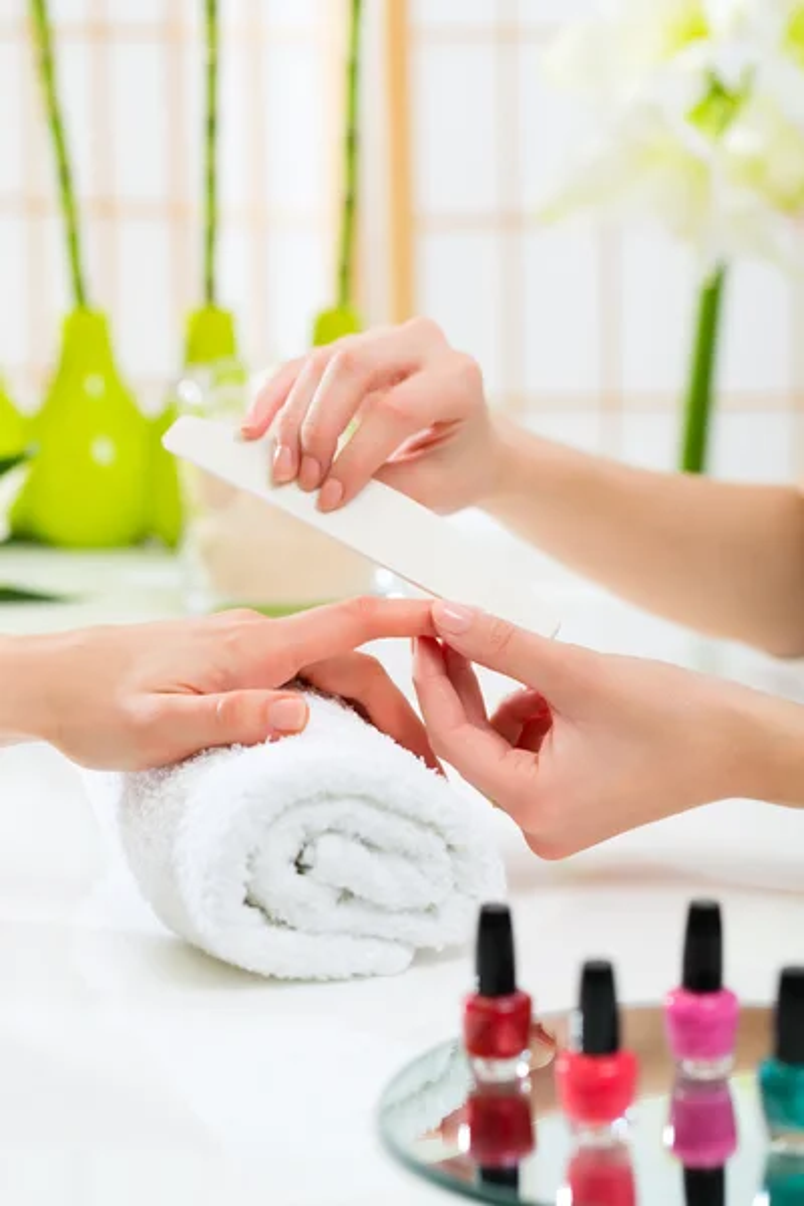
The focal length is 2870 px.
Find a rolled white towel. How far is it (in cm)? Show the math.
Location: (310, 853)
Endpoints: (121, 837), (499, 869)
Size in pixels = sqrt((499 - 121)^2 + (869 - 837)^2) = 379 px
Actual size: about 14.1 cm
Distance = focal length * actual size / size in pixels = 2870 * 14.1 / 379 = 106.8 cm
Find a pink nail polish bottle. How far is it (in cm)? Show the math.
Location: (702, 999)
Endpoints: (702, 1078), (704, 901)
Size in pixels = sqrt((704 - 702)^2 + (1078 - 901)^2) = 177 px
Actual size: about 5.7 cm
Distance = focal length * actual size / size in pixels = 2870 * 5.7 / 177 = 92.4 cm
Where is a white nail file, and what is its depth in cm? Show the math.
Location: (376, 529)
Endpoints: (171, 429), (557, 626)
Size in pixels = sqrt((557 - 171)^2 + (626 - 429)^2) = 433 px
Actual size: about 19.0 cm
Distance = focal length * actual size / size in pixels = 2870 * 19.0 / 433 = 125.9 cm
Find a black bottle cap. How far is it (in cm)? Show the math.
Location: (704, 949)
Endpoints: (702, 991), (704, 901)
Size in pixels = sqrt((704 - 702)^2 + (991 - 901)^2) = 90 px
Actual size: about 2.9 cm
Distance = focal length * actual size / size in pixels = 2870 * 2.9 / 90 = 92.5 cm
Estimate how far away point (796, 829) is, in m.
1.294
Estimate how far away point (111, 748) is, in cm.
112.5
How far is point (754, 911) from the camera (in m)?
1.153
